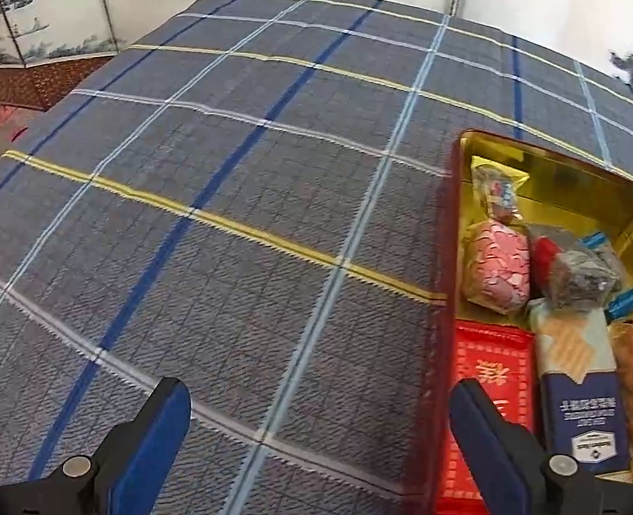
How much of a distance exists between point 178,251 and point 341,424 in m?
0.142

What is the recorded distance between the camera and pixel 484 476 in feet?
0.254

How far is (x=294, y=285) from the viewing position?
0.750 ft

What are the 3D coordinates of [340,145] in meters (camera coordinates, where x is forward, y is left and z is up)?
(0.302, -0.018, 0.086)

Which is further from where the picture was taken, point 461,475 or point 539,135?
point 539,135

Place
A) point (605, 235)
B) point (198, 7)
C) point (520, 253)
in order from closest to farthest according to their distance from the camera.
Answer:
point (520, 253), point (605, 235), point (198, 7)

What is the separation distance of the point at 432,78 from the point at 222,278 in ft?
0.989

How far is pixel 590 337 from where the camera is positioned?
0.626 feet

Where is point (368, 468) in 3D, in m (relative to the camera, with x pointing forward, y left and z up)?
(0.169, -0.024, -0.098)

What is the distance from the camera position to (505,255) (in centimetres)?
20.8

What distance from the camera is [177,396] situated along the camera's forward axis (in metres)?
0.097

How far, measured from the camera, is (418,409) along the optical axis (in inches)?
7.41

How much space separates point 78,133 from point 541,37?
2.495 ft

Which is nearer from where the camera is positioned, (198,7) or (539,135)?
(539,135)

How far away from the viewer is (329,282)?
0.756ft

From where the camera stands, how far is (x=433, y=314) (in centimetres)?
21.9

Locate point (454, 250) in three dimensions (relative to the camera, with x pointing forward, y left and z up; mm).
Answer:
(186, -66, 4)

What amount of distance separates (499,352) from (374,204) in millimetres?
126

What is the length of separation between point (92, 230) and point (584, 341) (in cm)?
32.2

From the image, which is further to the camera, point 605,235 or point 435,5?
point 435,5

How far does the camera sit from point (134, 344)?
8.02 inches

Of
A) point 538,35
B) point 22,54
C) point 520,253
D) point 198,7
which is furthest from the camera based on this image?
point 22,54

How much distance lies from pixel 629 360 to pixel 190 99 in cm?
39.9
